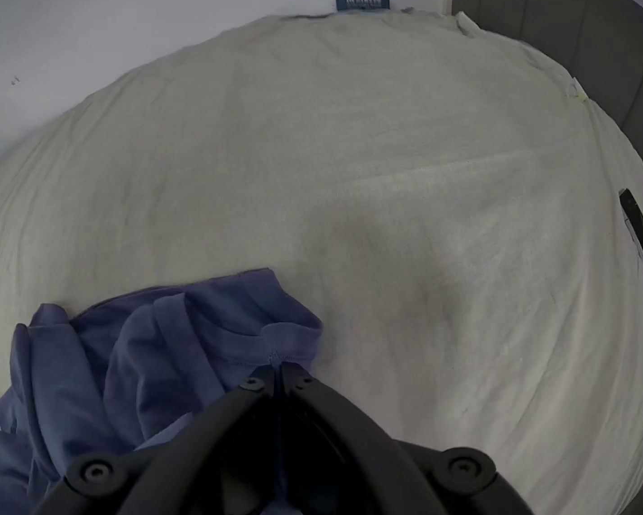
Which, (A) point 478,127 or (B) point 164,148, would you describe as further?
(B) point 164,148

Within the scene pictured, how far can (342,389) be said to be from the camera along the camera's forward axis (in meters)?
0.122

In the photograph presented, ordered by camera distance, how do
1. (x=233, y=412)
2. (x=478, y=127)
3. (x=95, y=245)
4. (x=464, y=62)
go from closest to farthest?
(x=233, y=412), (x=95, y=245), (x=478, y=127), (x=464, y=62)

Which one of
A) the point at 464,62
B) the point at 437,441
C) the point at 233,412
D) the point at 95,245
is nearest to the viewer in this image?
the point at 233,412

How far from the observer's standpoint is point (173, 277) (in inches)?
6.07

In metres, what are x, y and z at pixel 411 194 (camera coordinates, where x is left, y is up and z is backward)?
(-0.063, 0.043, -0.169)

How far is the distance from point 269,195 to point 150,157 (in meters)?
0.160

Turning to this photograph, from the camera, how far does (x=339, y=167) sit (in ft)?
0.606

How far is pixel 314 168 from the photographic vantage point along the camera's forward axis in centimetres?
18.6

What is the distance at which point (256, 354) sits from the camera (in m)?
0.124

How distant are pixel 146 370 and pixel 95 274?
118mm

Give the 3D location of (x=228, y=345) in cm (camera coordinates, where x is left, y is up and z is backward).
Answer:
(5.0, -4.8, -12.8)

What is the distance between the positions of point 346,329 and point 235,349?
6.1 cm

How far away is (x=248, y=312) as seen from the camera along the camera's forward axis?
0.437 feet

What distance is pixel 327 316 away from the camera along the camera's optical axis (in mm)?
139

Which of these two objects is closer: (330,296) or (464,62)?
(330,296)

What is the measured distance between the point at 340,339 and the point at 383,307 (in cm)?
2.9

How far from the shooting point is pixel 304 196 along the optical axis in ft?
0.574

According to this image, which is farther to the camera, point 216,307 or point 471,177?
point 471,177

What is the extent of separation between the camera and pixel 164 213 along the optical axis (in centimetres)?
17.9

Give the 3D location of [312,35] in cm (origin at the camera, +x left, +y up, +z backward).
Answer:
(0.0, 40.5, -35.7)

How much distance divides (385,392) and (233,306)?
0.095 meters

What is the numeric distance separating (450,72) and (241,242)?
0.339 m
